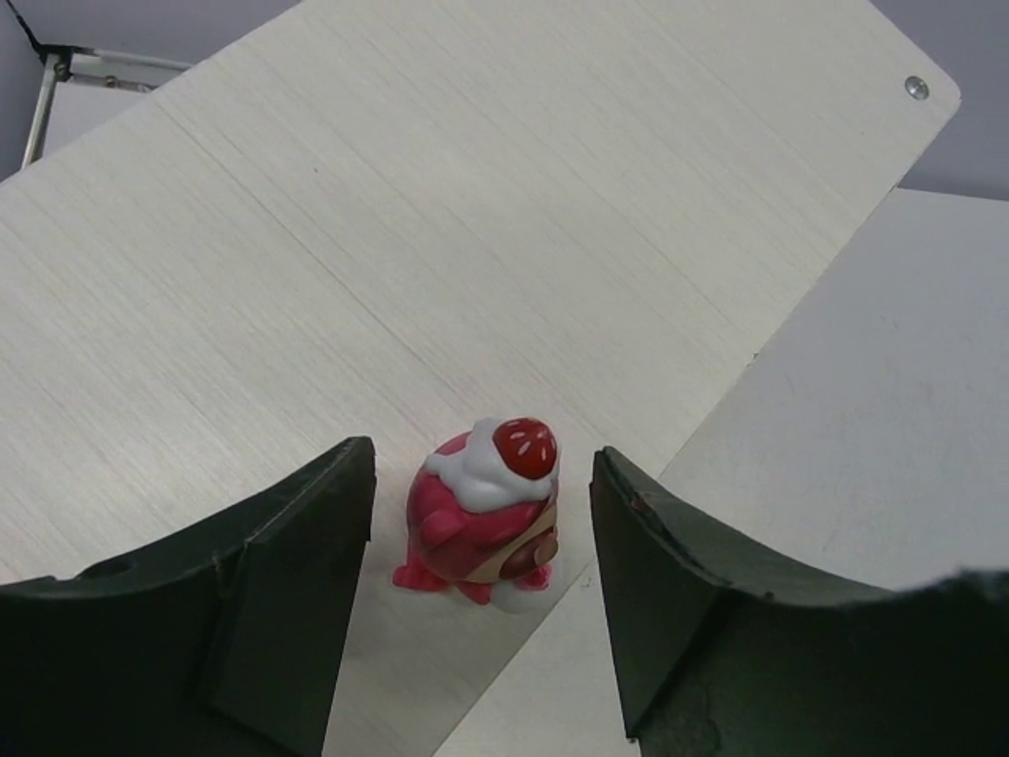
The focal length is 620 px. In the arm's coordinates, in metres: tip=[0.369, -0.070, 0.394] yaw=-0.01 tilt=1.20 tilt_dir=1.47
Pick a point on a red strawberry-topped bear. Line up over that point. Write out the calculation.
Red strawberry-topped bear: at (481, 503)
Going straight down, the gripper lands at: (480, 456)
Gap right in the picture ≈ -0.003 m
Gap up in the picture ≈ -0.013 m
Picture right, in the arm's axes = (cos(yaw), sin(yaw)) = (cos(-0.01), sin(-0.01)) = (1.000, -0.010)
Picture up, in the arm's axes = (-sin(yaw), cos(yaw)) = (0.010, 1.000)
Move = gap right × picture right + gap up × picture up = -0.003 × (1.000, -0.010) + (-0.013) × (0.010, 1.000) = (-0.003, -0.013) m
Target = tip + move = (0.369, -0.070) + (-0.003, -0.013) = (0.366, -0.083) m
Distance to move = √((-0.003)² + (-0.013)²) = 0.013 m
Lined up to begin with (within 0.02 m)? 0.013 < 0.02, so yes
